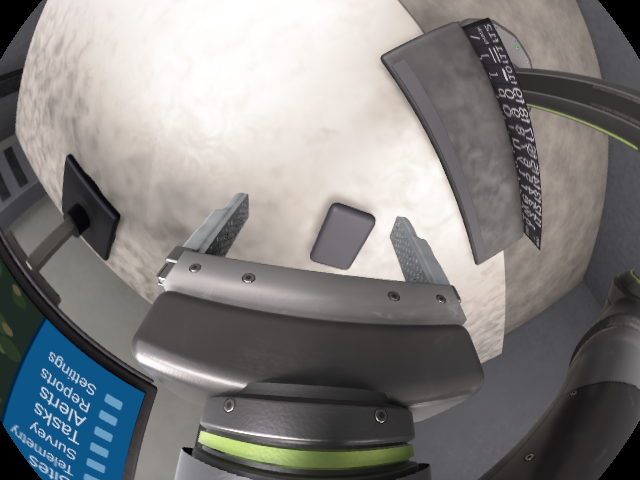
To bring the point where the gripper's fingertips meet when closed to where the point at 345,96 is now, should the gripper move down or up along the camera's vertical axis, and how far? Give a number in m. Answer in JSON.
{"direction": "up", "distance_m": 0.195}

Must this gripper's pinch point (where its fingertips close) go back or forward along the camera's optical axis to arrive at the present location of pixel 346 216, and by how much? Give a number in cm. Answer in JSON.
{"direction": "forward", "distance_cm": 21.2}

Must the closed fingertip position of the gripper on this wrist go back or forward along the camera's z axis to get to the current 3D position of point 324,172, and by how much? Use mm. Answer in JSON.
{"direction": "forward", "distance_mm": 195}

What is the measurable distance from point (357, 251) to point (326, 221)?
0.289 ft

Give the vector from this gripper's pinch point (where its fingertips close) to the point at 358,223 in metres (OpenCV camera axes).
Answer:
(0.066, -0.010, 0.219)

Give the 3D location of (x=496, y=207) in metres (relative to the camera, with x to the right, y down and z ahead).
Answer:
(0.363, -0.067, 0.351)

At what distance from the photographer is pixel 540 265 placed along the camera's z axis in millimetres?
1441

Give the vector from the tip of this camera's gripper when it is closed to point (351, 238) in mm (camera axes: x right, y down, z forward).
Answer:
(56, 16, 239)

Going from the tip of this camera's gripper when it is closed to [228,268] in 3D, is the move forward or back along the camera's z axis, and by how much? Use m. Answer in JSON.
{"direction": "back", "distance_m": 0.090}

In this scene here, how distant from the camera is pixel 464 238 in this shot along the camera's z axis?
0.422 m

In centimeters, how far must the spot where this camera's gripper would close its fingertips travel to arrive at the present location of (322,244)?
25.2

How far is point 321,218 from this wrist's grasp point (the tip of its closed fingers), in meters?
0.250

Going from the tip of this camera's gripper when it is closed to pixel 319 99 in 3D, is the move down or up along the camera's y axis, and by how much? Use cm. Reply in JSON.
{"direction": "up", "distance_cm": 19.2}

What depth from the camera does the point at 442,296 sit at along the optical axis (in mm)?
75

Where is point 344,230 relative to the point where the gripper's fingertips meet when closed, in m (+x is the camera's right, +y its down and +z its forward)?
(0.042, 0.002, 0.229)

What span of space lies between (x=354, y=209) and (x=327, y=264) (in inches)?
5.09

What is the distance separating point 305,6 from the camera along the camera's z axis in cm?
19.1

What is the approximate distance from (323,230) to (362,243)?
0.078 metres

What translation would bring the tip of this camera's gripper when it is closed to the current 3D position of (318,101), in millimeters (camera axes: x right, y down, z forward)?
(-4, -189, 124)

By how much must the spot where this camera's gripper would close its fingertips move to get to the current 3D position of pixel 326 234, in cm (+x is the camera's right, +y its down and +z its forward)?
(1.0, 0.8, 23.7)
